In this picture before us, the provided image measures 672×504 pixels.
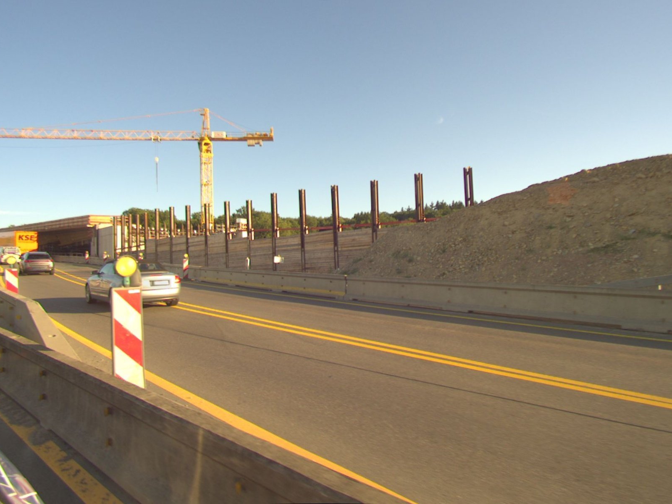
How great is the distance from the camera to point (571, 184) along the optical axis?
17268 mm

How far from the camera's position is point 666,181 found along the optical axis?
584 inches

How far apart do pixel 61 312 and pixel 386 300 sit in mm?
9209

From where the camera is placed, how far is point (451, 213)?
20014 mm

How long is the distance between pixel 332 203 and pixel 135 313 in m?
19.7

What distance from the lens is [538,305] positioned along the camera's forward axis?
9598 mm

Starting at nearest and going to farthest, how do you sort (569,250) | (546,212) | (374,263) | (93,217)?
(569,250) < (546,212) < (374,263) < (93,217)

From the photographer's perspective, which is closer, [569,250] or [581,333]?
[581,333]

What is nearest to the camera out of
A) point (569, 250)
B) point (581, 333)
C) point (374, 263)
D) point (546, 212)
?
point (581, 333)

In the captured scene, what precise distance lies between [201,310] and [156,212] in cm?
3661

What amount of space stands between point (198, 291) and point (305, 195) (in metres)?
21.0

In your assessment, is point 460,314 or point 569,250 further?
point 569,250

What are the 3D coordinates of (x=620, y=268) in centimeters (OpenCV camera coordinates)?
(832, 46, 1247)

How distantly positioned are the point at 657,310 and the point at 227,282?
16.6m

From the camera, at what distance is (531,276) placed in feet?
45.4

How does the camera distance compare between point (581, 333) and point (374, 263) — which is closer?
point (581, 333)

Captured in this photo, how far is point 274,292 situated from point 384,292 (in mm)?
5702

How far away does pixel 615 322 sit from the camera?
8495mm

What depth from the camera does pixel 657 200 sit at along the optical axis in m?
14.3

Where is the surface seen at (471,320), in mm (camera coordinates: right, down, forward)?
(3041, 1504, 9518)

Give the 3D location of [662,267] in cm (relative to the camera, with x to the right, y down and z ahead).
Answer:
(902, 41, 1183)

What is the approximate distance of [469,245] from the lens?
17.0m

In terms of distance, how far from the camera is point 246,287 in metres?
18.7
